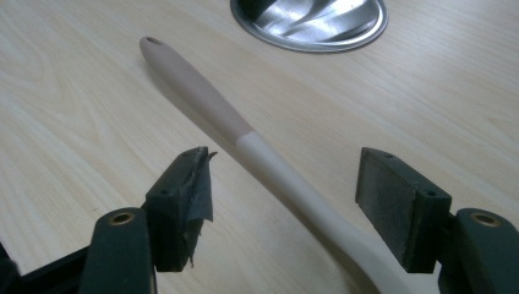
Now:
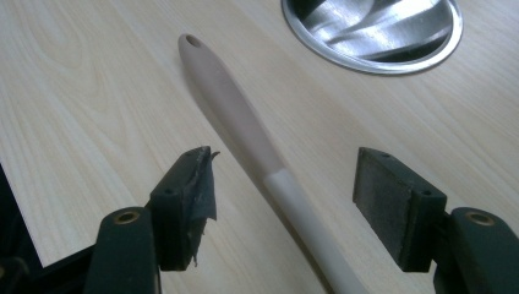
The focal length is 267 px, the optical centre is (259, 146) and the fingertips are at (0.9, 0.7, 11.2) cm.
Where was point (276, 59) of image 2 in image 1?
[232, 51]
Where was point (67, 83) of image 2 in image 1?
[31, 94]
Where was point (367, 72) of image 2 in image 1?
[316, 52]
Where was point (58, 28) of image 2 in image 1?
[18, 50]
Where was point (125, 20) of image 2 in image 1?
[86, 35]
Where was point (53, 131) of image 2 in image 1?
[19, 137]
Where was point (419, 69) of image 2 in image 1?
[359, 44]
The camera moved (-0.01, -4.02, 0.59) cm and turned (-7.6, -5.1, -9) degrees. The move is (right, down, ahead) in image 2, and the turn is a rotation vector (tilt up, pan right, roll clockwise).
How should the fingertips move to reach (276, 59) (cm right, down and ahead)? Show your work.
Match in image 1: (232, 51)
Lens distortion: small
With the camera's turn undone = (232, 51) rotated by (7.6, 5.1, 9) degrees = (274, 8)
Disparity in y = 8 - 59 = -51 px
Pixels from centre = 8 - 146 = -138 px
Depth = (focal length × move down - pixels from centre × move ahead) / disparity = (267 × (-4.02) - (-138) × 0.59) / (-51) = (-1073.34 - (-81.42)) / (-51) = -991.92 / (-51) = 19.4 cm
Right of the camera = (x - centre x) × depth / focal length = (276 - 259) × 19.4 / 267 = 1.2 cm
Down from the camera = (y - centre y) × depth / focal length = (59 - 146) × 19.4 / 267 = -6.3 cm
From the fingertips = (right, down, depth) - fingertips = (1.2, -6.3, 19.4) - (0.9, 0.7, 11.2) = (0.3, -7.0, 8.2) cm
If I closed now, would that point be between the fingertips? no
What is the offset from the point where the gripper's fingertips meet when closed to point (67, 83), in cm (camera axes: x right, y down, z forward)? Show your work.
Match in image 1: (31, 94)
Lens distortion: small
With the camera's turn undone = (31, 94) rotated by (7.6, 5.1, 9) degrees = (74, 28)
Disparity in y = 28 - 83 = -55 px
Pixels from centre = 28 - 146 = -118 px
Depth = (focal length × move down - pixels from centre × move ahead) / disparity = (267 × (-4.02) - (-118) × 0.59) / (-55) = (-1073.34 - (-69.62)) / (-55) = -1003.72 / (-55) = 18.2 cm
Right of the camera = (x - centre x) × depth / focal length = (67 - 259) × 18.2 / 267 = -13.1 cm
Down from the camera = (y - centre y) × depth / focal length = (83 - 146) × 18.2 / 267 = -4.3 cm
From the fingertips = (right, down, depth) - fingertips = (-13.1, -4.3, 18.2) - (0.9, 0.7, 11.2) = (-14.0, -5.0, 7.0) cm
If I closed now, would that point be between the fingertips? no
